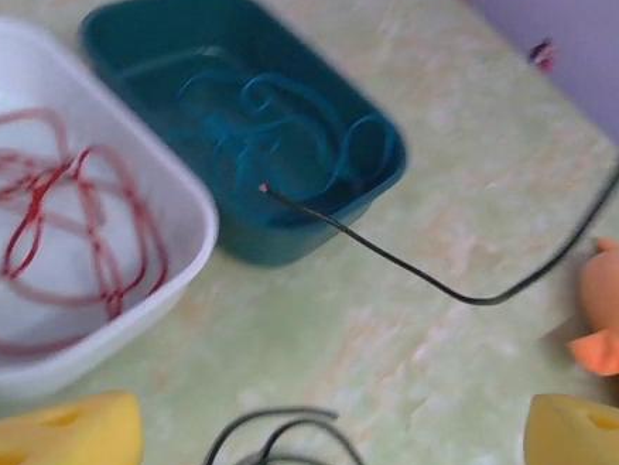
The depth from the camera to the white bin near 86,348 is 10.6 in.
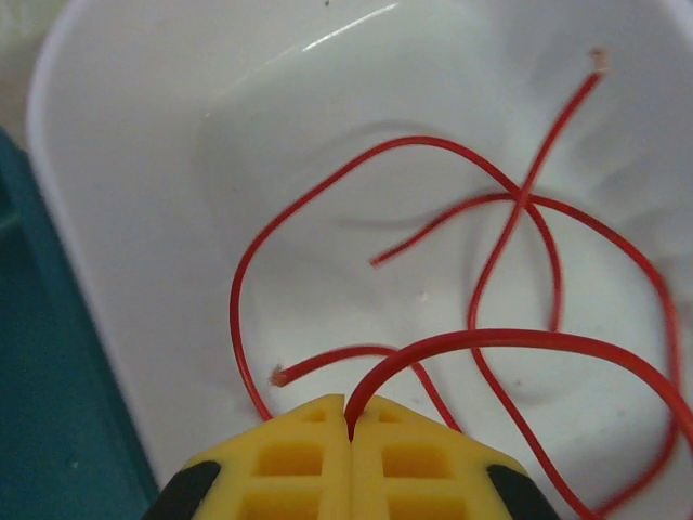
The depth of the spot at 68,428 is 7.0 in.
